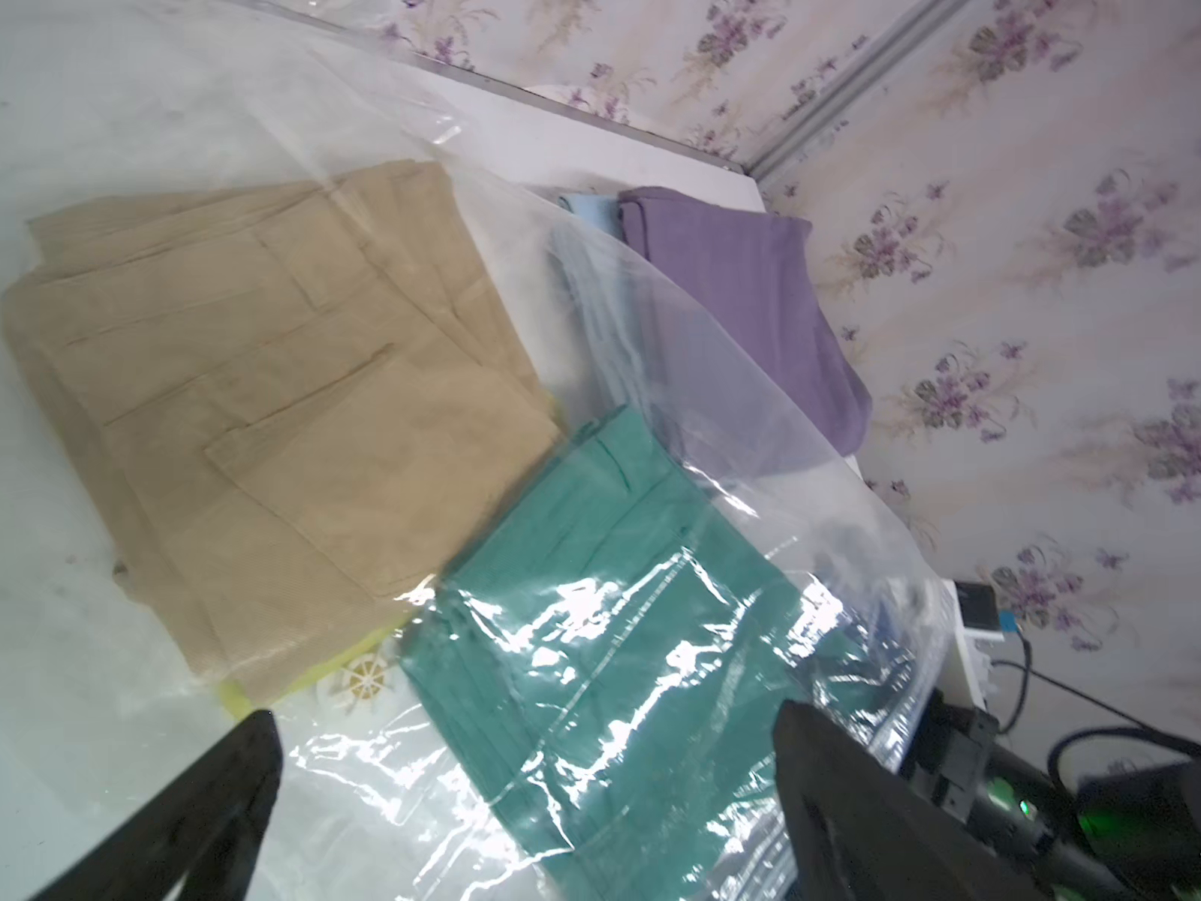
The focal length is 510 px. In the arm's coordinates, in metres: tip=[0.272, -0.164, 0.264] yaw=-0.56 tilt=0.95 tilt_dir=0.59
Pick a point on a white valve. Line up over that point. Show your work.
White valve: at (366, 679)
Spot straight below the gripper: (327, 678)
Error right in the picture ≈ 0.023 m
Error up in the picture ≈ -0.001 m
Picture right, in the arm's axes = (cos(yaw), sin(yaw)) = (cos(-0.56), sin(-0.56)) = (0.847, -0.531)
Picture up, in the arm's axes = (-sin(yaw), cos(yaw)) = (0.531, 0.847)
Move = error right · picture right + error up · picture up = 0.023 · (0.847, -0.531) + (-0.001) · (0.531, 0.847) = (0.019, -0.013) m
New position = tip + move = (0.272, -0.164) + (0.019, -0.013) = (0.291, -0.177) m
Length of the move = √(0.019² + (-0.013)²) = 0.023 m
Lined up before moving (within 0.02 m)? 0.023 ≥ 0.02, so no
